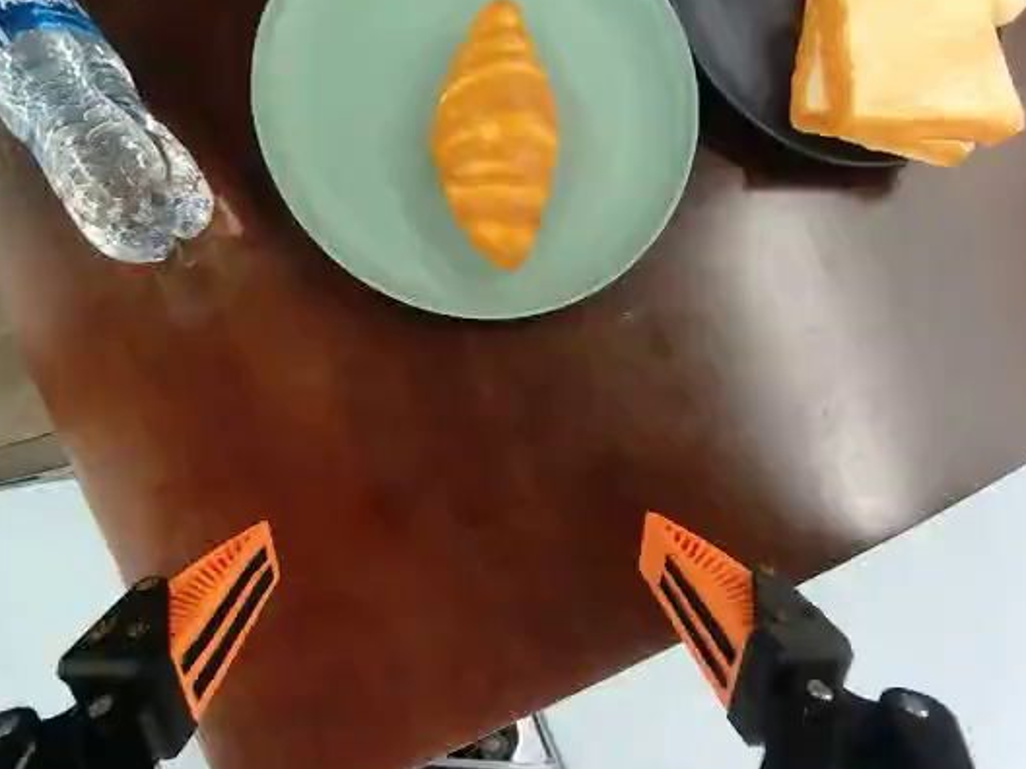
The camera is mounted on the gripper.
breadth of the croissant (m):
0.06
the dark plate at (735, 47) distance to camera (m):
0.29
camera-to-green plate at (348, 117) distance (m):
0.26
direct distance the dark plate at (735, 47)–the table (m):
0.31
